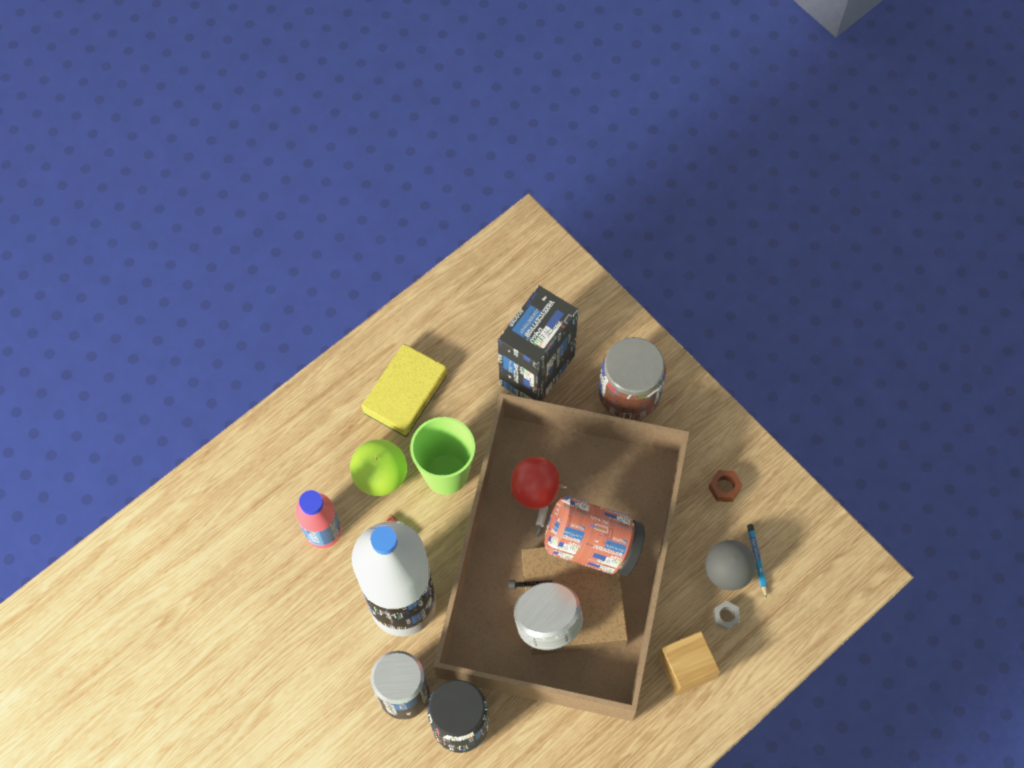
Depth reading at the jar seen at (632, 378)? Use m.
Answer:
2.02 m
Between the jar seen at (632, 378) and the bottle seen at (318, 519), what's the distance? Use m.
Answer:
0.45 m
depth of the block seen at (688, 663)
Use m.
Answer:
1.93 m
